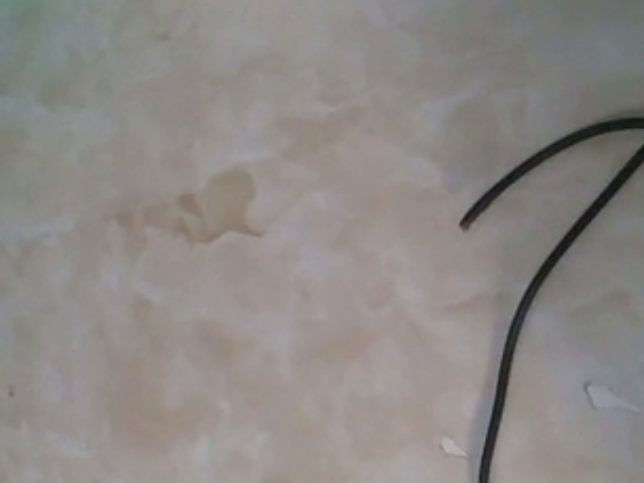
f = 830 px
| the surface at [425, 279] distance to camera | 270 millimeters |
| the surface at [319, 308] distance from viewpoint | 294 millimeters |
| farther from lens, the surface at [566, 26] or the surface at [322, 148] | The surface at [322, 148] |
| depth reading for the surface at [203, 414] | 322 millimeters |
| the surface at [412, 370] depth estimate | 271 millimeters |
| dist the surface at [412, 370] to the surface at [319, 308] | 42 millimeters |
